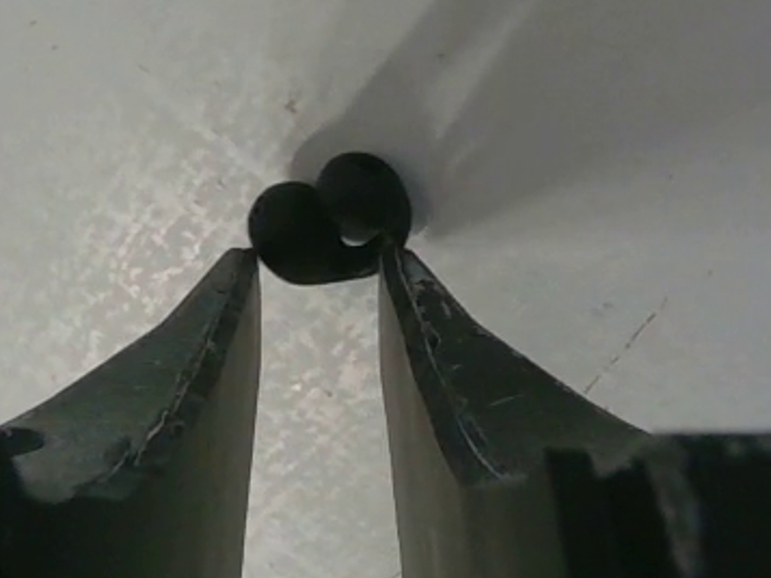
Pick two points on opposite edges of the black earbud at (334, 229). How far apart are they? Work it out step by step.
Actual span ≈ 1.7 cm
Edge pixels: (314, 186), (357, 278)
Span in the image = √((357 − 314)² + (278 − 186)²) = 102 px
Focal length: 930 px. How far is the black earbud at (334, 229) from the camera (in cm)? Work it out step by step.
Depth = focal length × actual span ÷ span in the image = 930 × 1.7 ÷ 102 = 15.5 cm
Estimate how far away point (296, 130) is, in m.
0.151
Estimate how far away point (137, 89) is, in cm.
16.0
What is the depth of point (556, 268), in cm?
14.7
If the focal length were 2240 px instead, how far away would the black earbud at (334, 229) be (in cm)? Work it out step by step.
Depth = focal length × actual span ÷ span in the image = 2240 × 1.7 ÷ 102 = 37.3 cm
